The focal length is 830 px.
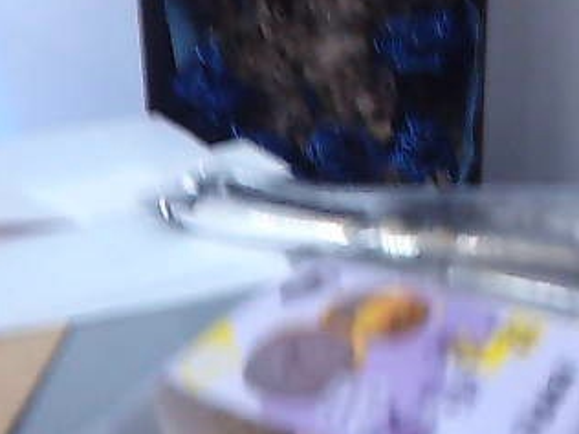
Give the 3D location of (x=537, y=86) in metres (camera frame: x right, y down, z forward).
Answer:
(0.190, -0.100, 0.636)

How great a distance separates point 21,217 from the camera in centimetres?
34.0

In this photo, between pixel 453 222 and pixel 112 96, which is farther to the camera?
pixel 112 96

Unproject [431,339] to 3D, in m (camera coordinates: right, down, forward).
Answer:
(0.022, 0.019, 0.131)

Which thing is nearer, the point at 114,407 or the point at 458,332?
the point at 458,332

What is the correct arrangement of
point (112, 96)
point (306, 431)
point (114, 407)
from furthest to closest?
point (112, 96) → point (114, 407) → point (306, 431)

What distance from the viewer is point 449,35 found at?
50.0cm

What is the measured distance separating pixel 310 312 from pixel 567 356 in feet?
0.13

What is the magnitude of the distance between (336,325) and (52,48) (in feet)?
1.94

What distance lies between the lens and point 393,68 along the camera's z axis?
19.98 inches

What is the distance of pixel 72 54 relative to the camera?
67.1 cm

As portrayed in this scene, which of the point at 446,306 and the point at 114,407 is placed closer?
the point at 446,306

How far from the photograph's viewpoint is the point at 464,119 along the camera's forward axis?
511 millimetres

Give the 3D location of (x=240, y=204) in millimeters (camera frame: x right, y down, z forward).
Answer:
(-20, -5, 338)

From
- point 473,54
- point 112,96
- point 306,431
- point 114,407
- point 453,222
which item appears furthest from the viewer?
point 112,96

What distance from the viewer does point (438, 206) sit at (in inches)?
12.90

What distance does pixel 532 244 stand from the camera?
0.29 metres

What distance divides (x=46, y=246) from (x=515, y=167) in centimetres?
44.2

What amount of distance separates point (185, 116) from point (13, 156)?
0.13 meters

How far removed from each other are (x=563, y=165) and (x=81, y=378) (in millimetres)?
508

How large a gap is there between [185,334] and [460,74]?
11.99 inches

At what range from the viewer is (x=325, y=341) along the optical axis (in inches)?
5.14

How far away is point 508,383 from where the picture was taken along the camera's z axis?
0.393ft
